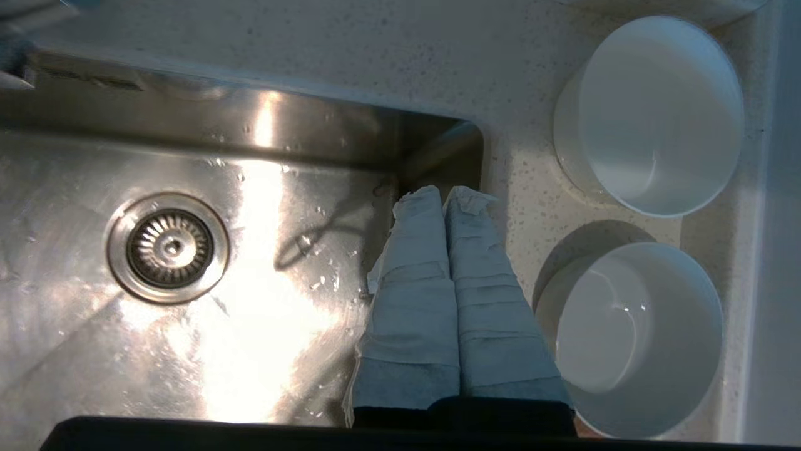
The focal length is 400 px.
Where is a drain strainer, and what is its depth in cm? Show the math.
Pixel: (168, 240)
Opposite edges: (168, 194), (168, 302)
Size in pixels = 302 − 194 = 108 px
Real size ≈ 12.2 cm
Depth = focal length × real size ÷ size in pixels = 400 × 12.2 ÷ 108 = 45.2 cm
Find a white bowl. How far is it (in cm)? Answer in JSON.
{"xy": [629, 317], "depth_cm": 31.9}
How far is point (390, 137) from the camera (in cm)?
35.3
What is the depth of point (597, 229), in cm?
31.1
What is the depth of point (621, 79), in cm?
30.3
